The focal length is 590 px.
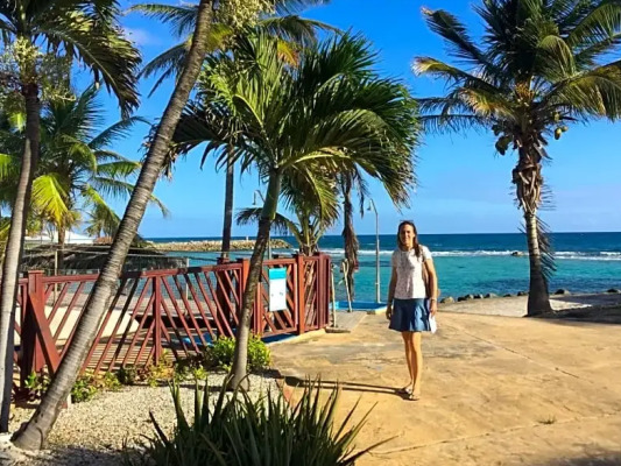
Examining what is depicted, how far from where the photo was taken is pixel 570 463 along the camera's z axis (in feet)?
12.8

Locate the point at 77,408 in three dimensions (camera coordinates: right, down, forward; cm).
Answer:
(-207, 156, 534)

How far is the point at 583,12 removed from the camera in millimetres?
14675

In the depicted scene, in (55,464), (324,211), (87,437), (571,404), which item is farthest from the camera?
(324,211)

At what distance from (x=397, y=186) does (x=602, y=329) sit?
5.72 m

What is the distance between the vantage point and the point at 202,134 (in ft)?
19.2

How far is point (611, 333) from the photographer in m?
8.94

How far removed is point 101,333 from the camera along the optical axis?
22.8 ft

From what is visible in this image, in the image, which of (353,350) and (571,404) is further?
(353,350)

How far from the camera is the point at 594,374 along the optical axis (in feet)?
20.7

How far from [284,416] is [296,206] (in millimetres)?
4552

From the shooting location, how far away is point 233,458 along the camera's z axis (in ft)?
9.83

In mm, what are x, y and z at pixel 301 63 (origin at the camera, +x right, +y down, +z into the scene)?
(-89, -1634, 5735)

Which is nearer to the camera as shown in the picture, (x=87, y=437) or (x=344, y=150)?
(x=87, y=437)

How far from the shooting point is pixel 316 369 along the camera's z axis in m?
6.79

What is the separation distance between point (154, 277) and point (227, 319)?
5.80ft

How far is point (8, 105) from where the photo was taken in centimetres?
471

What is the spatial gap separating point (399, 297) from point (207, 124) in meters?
2.48

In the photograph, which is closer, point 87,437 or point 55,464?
point 55,464

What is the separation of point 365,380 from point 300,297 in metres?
3.10

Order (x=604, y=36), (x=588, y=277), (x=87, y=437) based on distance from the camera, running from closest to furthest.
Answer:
(x=87, y=437) < (x=604, y=36) < (x=588, y=277)

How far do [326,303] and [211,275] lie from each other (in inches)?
106

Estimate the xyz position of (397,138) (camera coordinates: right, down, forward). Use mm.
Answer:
(801, -870, 5426)
